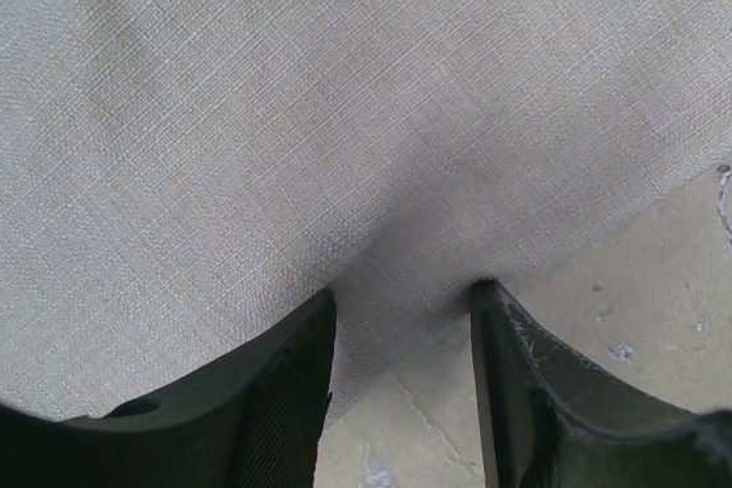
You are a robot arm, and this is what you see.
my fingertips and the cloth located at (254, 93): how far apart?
About 6.4 cm.
